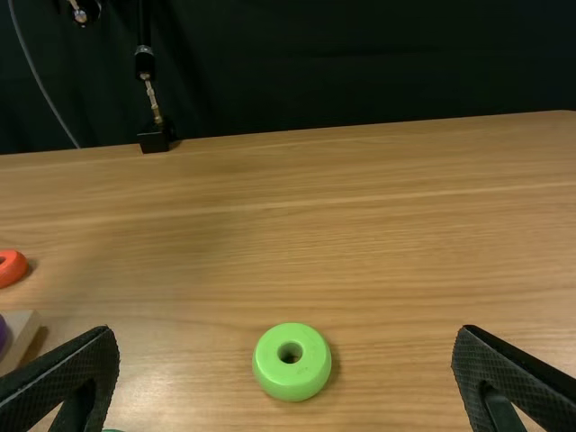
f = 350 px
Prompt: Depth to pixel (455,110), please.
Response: 67.1 centimeters.

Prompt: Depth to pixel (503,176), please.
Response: 43.0 centimeters.

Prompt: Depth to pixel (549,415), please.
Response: 6.1 centimeters.

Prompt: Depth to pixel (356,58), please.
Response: 63.6 centimeters.

